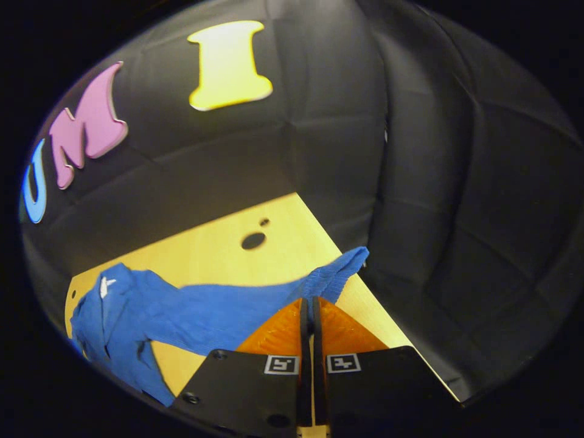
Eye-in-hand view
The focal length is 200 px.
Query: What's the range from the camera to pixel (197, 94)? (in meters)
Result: 0.285 meters
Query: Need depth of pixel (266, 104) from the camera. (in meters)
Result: 0.351 meters
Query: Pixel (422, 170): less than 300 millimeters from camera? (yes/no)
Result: no
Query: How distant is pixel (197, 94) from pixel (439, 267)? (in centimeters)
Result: 83.4 centimeters
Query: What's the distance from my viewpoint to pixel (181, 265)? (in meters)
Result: 0.374 meters
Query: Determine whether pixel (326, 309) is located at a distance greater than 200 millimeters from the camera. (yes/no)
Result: no
